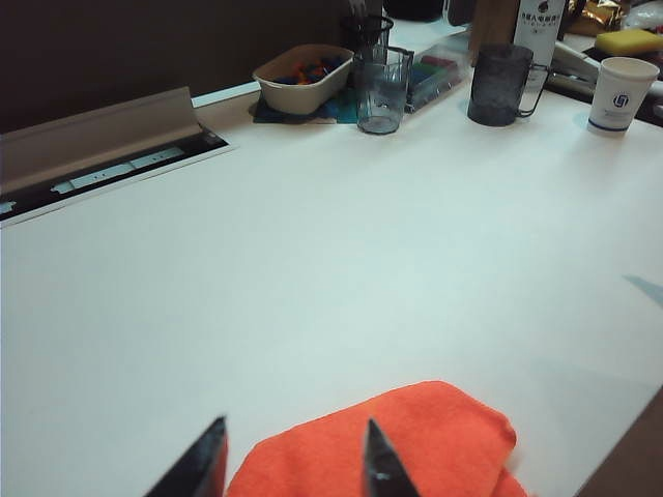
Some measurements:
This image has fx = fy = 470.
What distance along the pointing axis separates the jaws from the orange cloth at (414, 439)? Roughly 5.7 in.
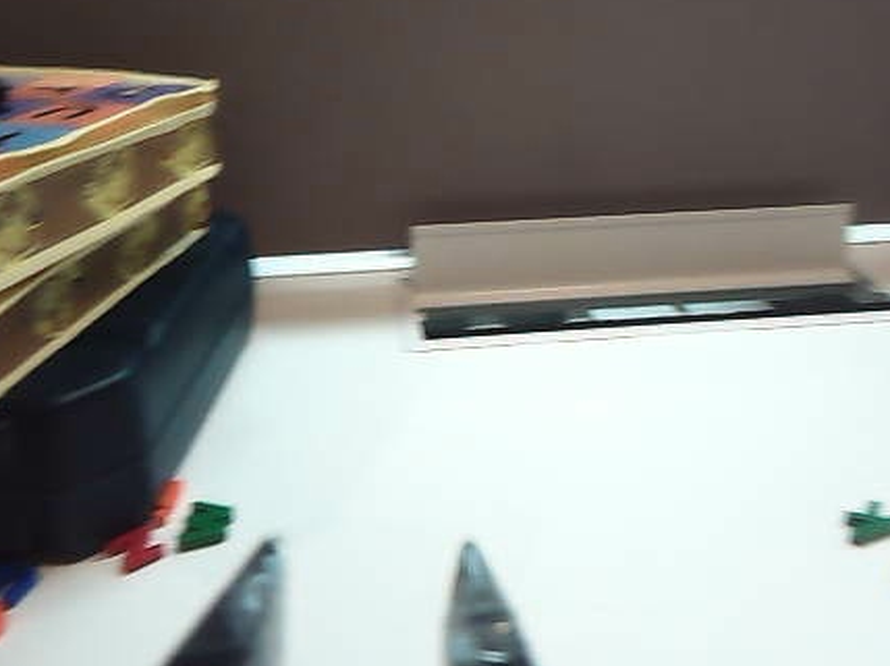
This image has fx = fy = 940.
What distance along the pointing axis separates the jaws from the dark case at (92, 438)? Roughly 10.5 in.
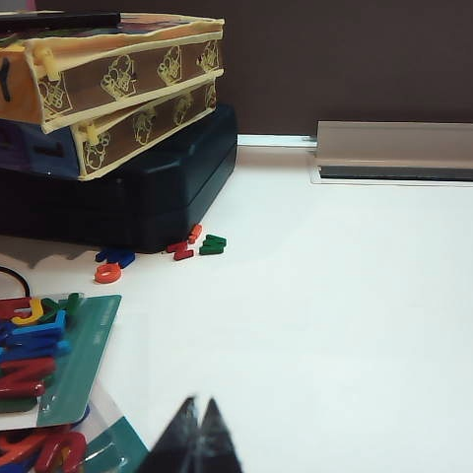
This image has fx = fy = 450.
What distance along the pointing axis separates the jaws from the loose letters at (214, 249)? Roughly 12.4 in.
